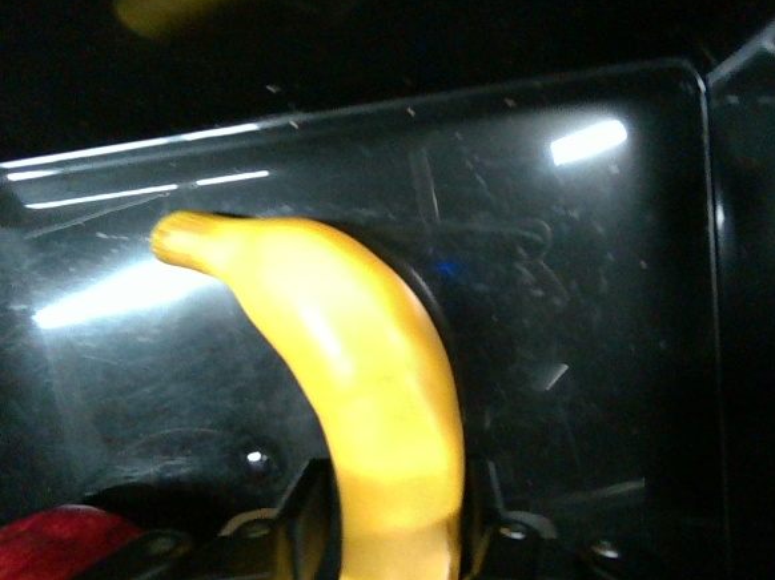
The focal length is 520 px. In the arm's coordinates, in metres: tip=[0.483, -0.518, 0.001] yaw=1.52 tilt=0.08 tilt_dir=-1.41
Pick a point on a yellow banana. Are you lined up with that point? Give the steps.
Yellow banana: at (350, 329)
Where the gripper would land: (397, 506)
Offset right in the picture: about -0.005 m
Offset up in the picture: about 0.063 m
Picture right, in the arm's axes = (cos(yaw), sin(yaw)) = (cos(1.52), sin(1.52)) = (0.051, 0.999)
Picture up, in the arm's axes = (-sin(yaw), cos(yaw)) = (-0.999, 0.051)
Move = offset right * picture right + offset up * picture up = -0.005 * (0.051, 0.999) + 0.063 * (-0.999, 0.051) = (-0.063, -0.002) m
Target = tip + move = (0.483, -0.518) + (-0.063, -0.002) = (0.420, -0.520) m
Distance to move = sqrt((-0.063)^2 + (-0.002)^2) = 0.063 m
Lined up (within 0.02 m)? 0.063 >= 0.02, so no
